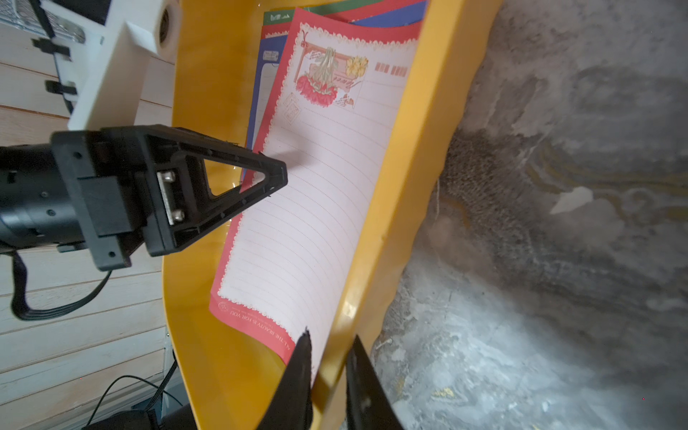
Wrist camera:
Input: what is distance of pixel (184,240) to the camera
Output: 13.1 cm or so.
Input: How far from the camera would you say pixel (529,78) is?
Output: Roughly 9.8 cm from the viewpoint.
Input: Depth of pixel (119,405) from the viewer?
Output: The depth is 55.1 cm.
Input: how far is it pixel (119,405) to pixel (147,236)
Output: The distance is about 70.6 cm.
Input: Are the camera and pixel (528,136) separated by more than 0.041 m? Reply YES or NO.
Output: YES
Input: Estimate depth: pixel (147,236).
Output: 12.2 cm from the camera.
